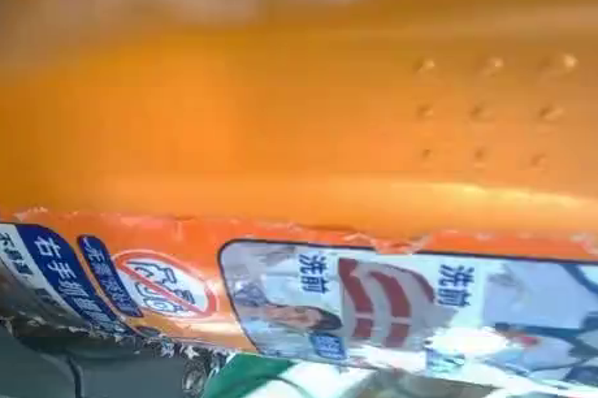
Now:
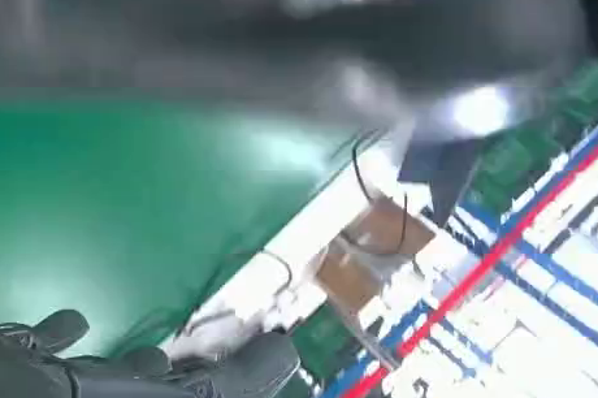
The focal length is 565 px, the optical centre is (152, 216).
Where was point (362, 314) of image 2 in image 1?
out of view
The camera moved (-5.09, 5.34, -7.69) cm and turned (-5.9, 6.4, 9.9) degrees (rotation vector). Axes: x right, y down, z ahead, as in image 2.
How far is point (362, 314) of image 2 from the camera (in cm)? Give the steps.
Same point in image 1: out of view, so can't triangulate
Depth ≈ 112.4 cm
